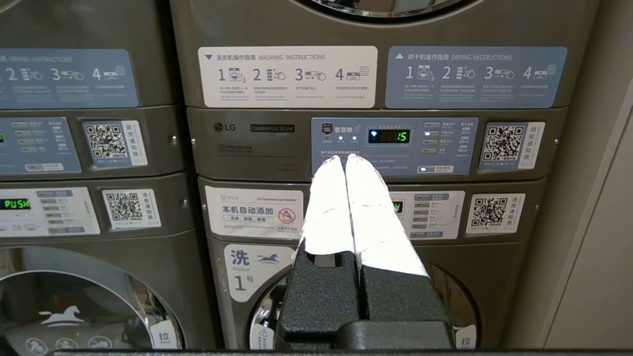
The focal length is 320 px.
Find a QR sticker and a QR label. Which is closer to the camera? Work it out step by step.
QR sticker: at (504, 136), depth ≈ 55.4 cm
QR label: at (130, 203), depth ≈ 63.2 cm
Comparison: 55.4 < 63.2
Closer: QR sticker
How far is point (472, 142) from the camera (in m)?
0.551
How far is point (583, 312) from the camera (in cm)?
72.4
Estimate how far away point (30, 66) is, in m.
0.523
